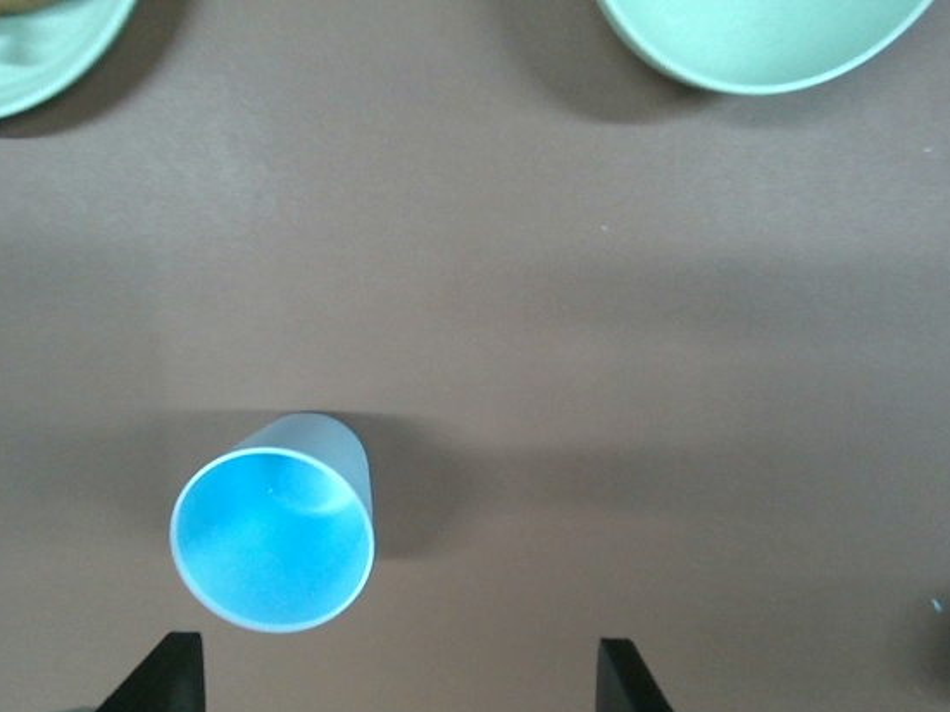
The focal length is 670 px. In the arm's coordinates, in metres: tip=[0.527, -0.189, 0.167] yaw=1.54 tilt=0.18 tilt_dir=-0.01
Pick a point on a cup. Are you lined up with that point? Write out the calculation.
Cup: at (271, 524)
Spot straight below the gripper: (420, 455)
Error right in the image ≈ -0.072 m
Error up in the image ≈ -0.028 m
Image right, in the arm's axes = (cos(yaw), sin(yaw)) = (cos(1.54), sin(1.54)) = (0.031, 1.000)
Image up, in the arm's axes = (-sin(yaw), cos(yaw)) = (-1.000, 0.031)
Move = error right × image right + error up × image up = -0.072 × (0.031, 1.000) + (-0.028) × (-1.000, 0.031) = (0.026, -0.073) m
Target = tip + move = (0.527, -0.189) + (0.026, -0.073) = (0.553, -0.262) m
Length of the move = √(0.026² + (-0.073)²) = 0.077 m
Lined up (within 0.02 m)? 0.077 ≥ 0.02, so no
